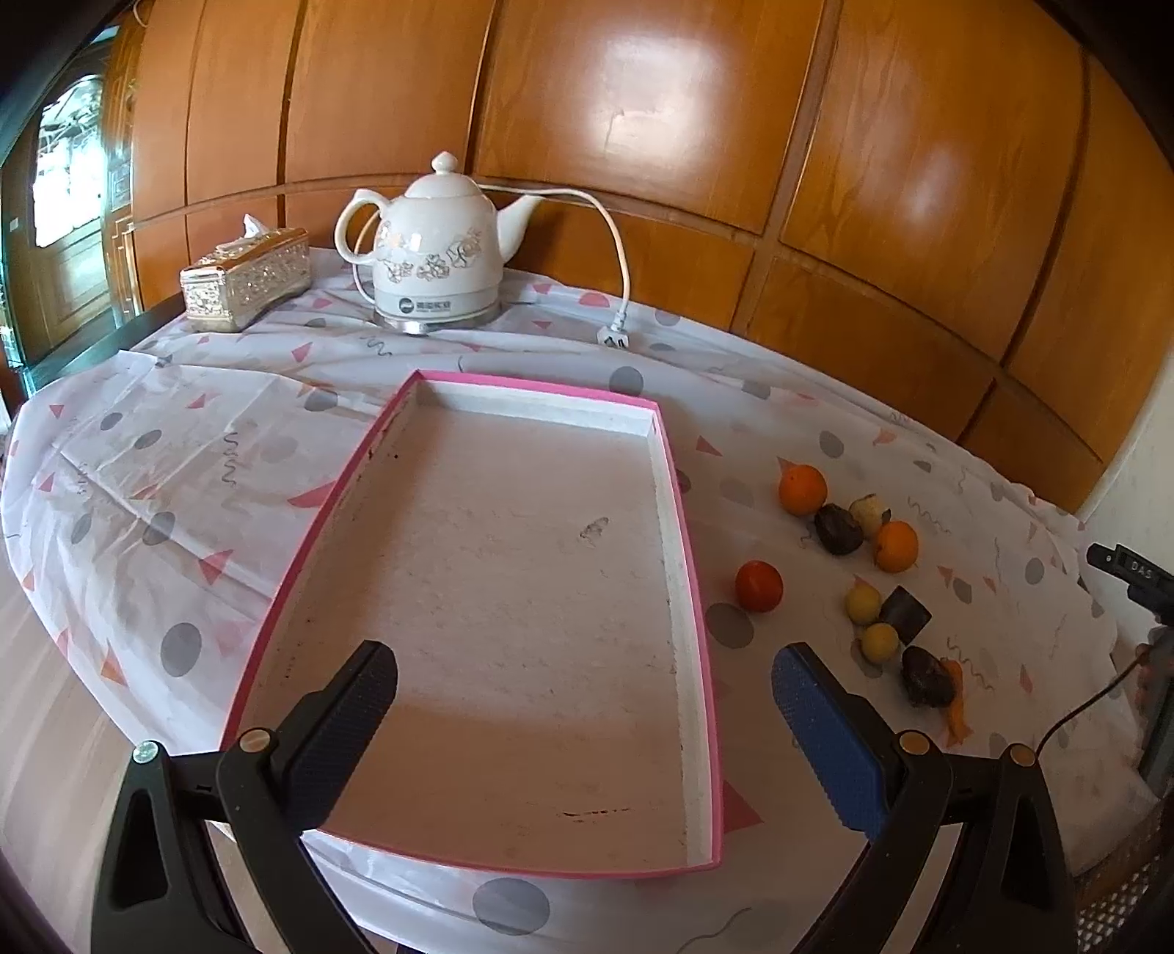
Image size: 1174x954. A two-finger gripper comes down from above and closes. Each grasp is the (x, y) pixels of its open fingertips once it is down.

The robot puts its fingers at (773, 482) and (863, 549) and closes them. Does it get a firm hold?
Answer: Yes

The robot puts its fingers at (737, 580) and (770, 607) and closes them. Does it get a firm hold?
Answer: No

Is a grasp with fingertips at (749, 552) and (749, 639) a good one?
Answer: Yes

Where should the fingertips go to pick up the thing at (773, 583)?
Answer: [[720, 567], [787, 621]]

